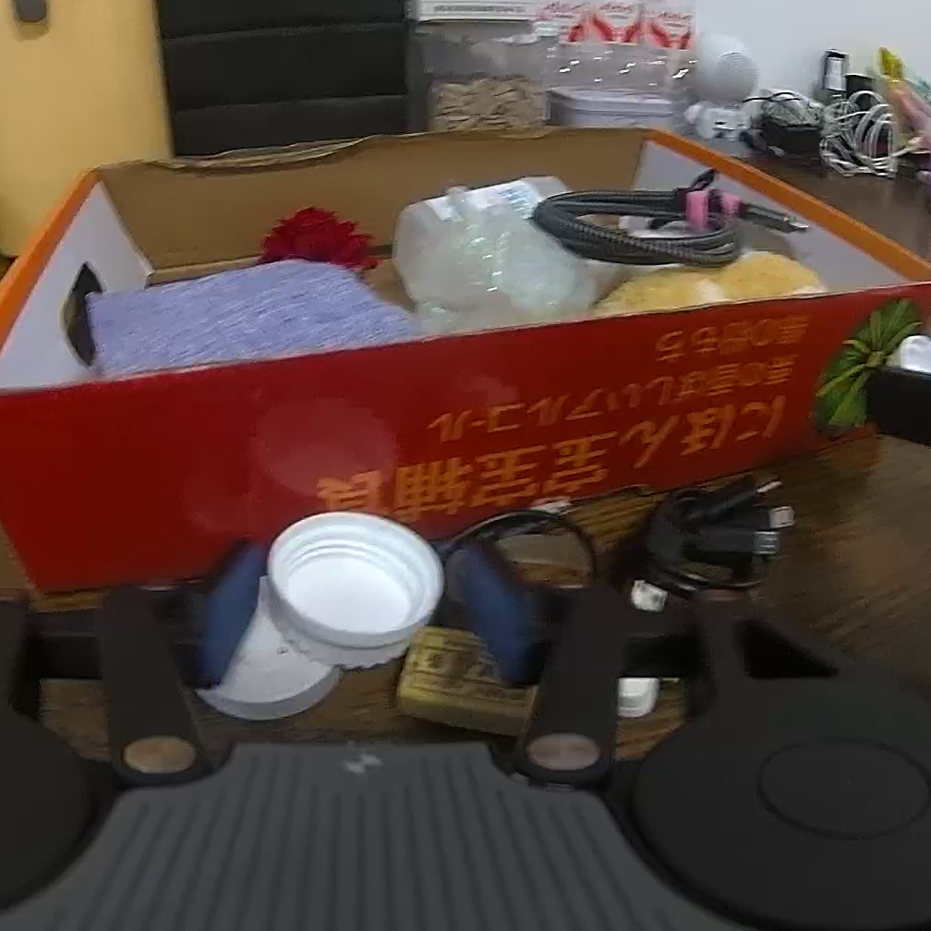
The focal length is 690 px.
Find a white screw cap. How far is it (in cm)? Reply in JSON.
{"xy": [356, 585], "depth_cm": 15.7}
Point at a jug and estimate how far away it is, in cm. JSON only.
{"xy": [55, 72], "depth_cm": 35.8}
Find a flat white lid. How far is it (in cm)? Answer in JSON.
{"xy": [277, 677], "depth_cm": 15.1}
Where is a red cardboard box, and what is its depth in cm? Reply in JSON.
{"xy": [148, 451], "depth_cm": 15.8}
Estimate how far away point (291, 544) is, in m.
0.16
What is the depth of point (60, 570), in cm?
17.6
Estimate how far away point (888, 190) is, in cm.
56.6
